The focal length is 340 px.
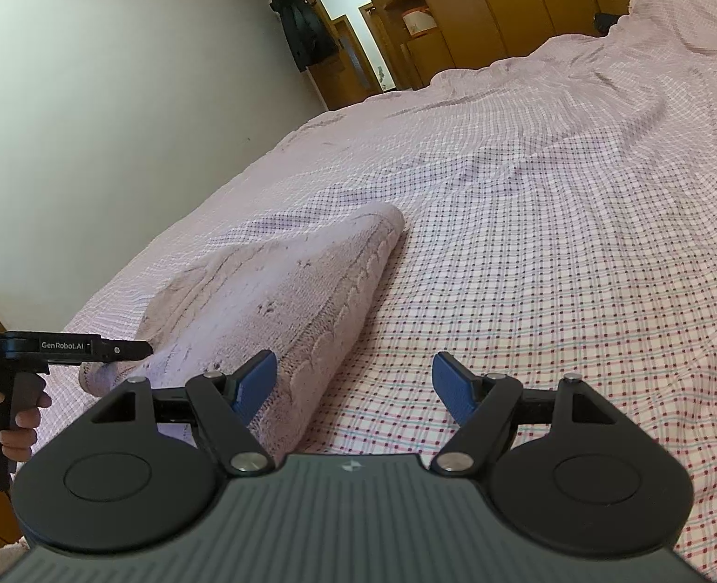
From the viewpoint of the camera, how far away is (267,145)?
8.037 ft

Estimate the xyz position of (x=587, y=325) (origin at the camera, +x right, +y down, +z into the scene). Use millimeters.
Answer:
(124, 19, 160)

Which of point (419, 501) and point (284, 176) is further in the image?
point (284, 176)

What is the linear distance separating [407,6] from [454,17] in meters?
0.512

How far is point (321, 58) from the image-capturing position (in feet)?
8.040

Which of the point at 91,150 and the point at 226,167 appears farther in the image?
the point at 226,167

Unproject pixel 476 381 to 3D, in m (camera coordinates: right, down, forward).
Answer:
(0.035, 0.027, 0.097)

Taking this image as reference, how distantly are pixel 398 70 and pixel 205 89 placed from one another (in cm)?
161.3

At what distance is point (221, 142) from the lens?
2.094 meters

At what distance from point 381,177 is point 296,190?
0.207 meters

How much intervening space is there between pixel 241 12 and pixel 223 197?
2.552 meters

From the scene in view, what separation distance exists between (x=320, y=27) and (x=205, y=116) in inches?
48.42

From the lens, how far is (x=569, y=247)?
0.683ft

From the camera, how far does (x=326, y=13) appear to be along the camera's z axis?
7.201 feet

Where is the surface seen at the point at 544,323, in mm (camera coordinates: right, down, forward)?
(106, 18, 178)

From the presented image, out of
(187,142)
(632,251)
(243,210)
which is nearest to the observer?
(632,251)

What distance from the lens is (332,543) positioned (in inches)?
1.64

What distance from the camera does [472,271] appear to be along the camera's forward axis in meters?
0.241

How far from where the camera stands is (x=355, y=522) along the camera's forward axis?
0.046 m

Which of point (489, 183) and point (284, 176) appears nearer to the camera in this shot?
point (489, 183)

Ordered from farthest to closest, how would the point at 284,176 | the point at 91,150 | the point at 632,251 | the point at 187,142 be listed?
the point at 187,142
the point at 91,150
the point at 284,176
the point at 632,251

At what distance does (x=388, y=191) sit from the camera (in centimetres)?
41.4

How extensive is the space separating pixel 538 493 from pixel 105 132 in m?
2.161
